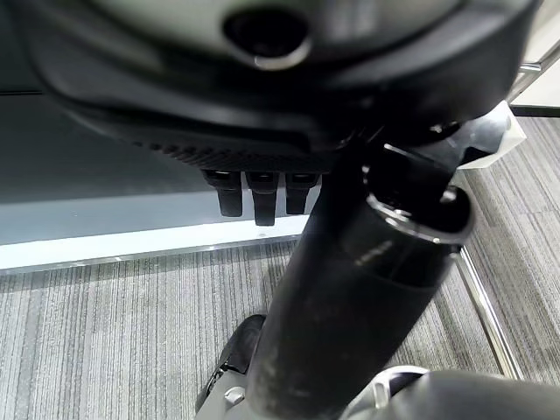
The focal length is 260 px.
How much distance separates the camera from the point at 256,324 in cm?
51.0

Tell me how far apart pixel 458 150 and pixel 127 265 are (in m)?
0.600

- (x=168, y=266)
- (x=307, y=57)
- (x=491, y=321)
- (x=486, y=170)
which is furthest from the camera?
(x=486, y=170)

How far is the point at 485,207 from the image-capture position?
0.721 meters

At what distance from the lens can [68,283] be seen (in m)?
0.500

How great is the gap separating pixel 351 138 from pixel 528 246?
88.1cm

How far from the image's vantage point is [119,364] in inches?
18.41

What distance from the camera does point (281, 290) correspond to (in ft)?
0.317

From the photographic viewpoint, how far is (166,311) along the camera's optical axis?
51.2cm

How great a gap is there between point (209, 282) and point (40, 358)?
300 mm

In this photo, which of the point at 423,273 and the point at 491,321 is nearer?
the point at 423,273

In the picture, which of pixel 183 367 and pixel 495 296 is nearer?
pixel 183 367

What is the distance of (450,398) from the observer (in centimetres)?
7.6

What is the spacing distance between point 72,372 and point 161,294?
0.592ft

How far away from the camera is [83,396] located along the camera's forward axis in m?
0.441

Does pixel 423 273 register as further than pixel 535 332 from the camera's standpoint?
No

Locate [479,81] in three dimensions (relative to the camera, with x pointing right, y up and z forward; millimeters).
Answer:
(39, 29, 56)

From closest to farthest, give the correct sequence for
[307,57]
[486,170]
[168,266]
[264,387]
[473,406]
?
[307,57], [473,406], [264,387], [168,266], [486,170]

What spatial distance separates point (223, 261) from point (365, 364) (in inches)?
20.14

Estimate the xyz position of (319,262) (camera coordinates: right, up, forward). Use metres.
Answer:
(0.008, -0.012, 0.076)

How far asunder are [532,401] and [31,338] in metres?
0.667

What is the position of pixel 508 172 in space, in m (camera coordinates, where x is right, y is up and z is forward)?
(0.646, 0.142, 0.786)

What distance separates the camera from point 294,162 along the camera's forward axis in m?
0.075
